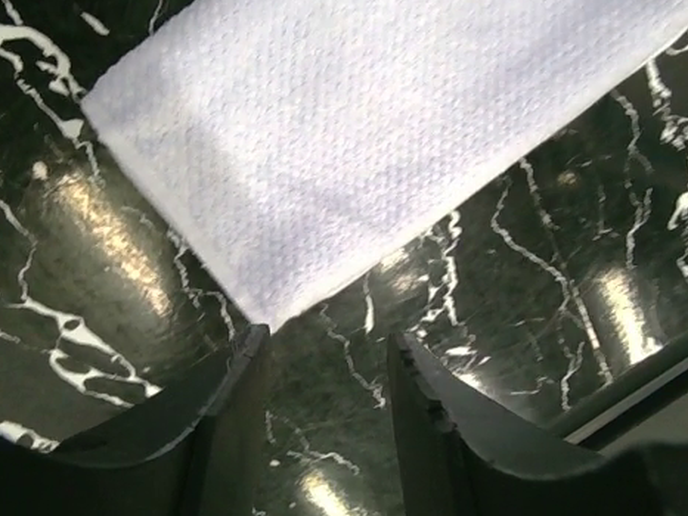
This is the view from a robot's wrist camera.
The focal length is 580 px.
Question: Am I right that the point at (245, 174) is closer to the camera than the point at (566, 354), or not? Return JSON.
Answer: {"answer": true}

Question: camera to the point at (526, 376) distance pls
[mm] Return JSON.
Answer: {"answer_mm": 316}

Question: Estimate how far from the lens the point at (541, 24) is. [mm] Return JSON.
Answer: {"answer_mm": 238}

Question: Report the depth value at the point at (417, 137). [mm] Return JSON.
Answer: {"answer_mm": 239}

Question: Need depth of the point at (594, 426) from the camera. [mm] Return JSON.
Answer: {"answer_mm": 343}

